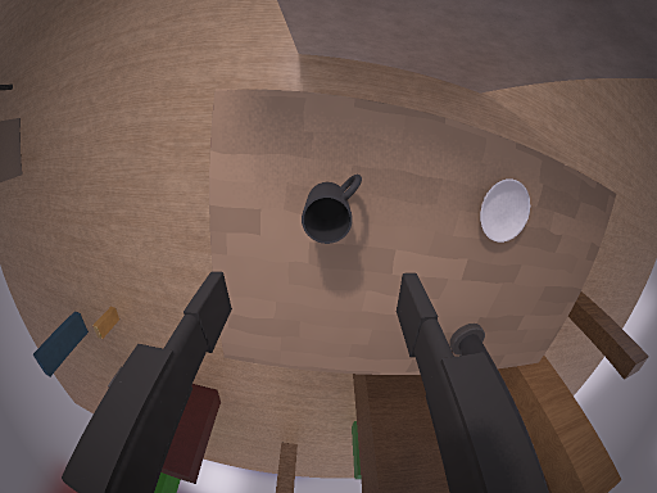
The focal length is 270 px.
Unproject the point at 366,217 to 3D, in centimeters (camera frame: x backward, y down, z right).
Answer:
(-44.1, -4.8, 6.3)

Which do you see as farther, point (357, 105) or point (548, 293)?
point (548, 293)

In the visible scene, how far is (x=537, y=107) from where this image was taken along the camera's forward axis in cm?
111.7

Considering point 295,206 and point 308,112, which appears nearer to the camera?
point 308,112

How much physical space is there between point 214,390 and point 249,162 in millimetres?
2391

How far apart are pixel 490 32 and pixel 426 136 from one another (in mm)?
537

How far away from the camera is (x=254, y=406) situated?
2.16 m

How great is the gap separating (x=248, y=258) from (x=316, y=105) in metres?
0.29

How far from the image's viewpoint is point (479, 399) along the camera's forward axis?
2.57 inches

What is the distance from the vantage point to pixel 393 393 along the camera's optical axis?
1210 millimetres

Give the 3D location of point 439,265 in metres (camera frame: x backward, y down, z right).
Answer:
(-0.478, 0.036, 0.212)

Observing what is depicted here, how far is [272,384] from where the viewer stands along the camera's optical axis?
2.00m

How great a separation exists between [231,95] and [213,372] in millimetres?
2253

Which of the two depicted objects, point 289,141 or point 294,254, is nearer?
point 289,141

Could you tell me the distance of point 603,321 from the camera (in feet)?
2.52

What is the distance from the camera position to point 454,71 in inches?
36.20

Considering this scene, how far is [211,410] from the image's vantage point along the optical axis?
73.64 inches
